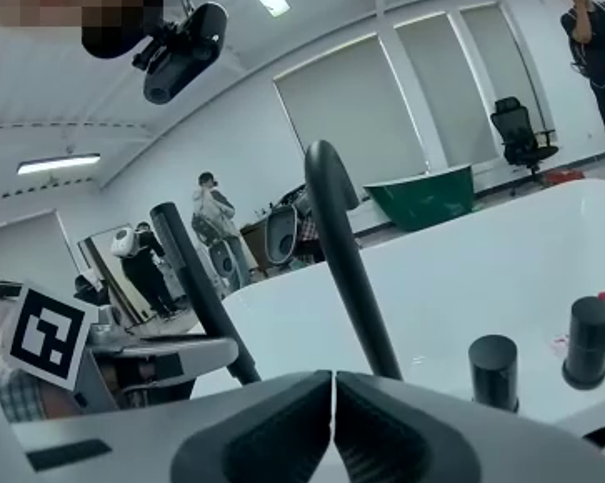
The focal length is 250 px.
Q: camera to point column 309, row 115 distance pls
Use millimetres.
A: 3290 millimetres or so.
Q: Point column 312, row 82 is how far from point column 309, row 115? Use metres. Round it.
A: I get 0.47 metres.
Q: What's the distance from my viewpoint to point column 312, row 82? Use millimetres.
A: I'd estimate 3141 millimetres.
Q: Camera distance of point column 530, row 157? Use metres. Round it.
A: Approximately 2.05 metres.
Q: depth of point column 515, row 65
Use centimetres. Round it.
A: I'd say 222 centimetres.
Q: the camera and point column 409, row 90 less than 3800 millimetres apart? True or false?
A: true
